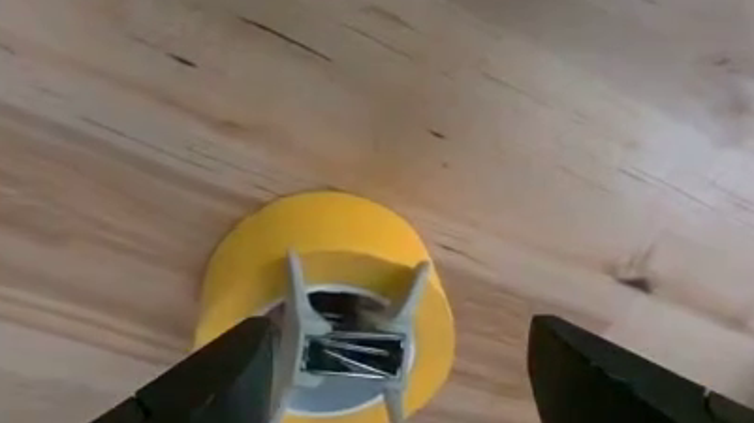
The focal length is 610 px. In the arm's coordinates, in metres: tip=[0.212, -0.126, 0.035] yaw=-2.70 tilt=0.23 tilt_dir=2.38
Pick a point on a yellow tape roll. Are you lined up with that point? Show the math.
Yellow tape roll: at (329, 311)
Going straight down, the gripper lands at: (391, 244)
Offset right in the image ≈ -0.014 m
Offset up in the image ≈ -0.012 m
Image right, in the arm's axes = (cos(yaw), sin(yaw)) = (cos(-2.70), sin(-2.70)) = (-0.904, -0.427)
Image up, in the arm's axes = (-sin(yaw), cos(yaw)) = (0.427, -0.904)
Move = offset right × image right + offset up × image up = -0.014 × (-0.904, -0.427) + (-0.012) × (0.427, -0.904) = (0.008, 0.017) m
Goal = tip + move = (0.212, -0.126) + (0.008, 0.017) = (0.220, -0.109) m
Length of the move = √(0.008² + 0.017²) = 0.019 m
Lined up (within 0.02 m)? 0.019 < 0.02, so yes
